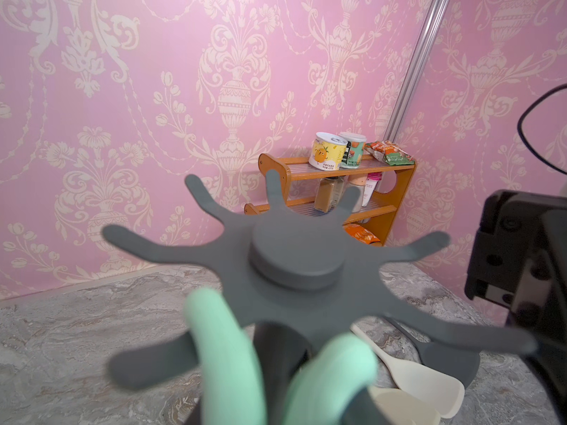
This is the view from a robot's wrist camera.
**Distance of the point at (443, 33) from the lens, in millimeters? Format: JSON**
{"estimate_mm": 730}

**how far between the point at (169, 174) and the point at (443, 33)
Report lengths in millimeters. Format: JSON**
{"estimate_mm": 876}

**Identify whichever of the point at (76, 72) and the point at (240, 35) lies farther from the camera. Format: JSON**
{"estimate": "point at (240, 35)"}

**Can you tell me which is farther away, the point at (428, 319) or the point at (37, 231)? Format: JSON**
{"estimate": "point at (37, 231)"}

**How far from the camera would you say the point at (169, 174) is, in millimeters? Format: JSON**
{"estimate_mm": 537}

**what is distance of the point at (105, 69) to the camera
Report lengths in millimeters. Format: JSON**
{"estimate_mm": 401}

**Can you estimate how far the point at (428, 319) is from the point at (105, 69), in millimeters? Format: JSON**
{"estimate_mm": 552}

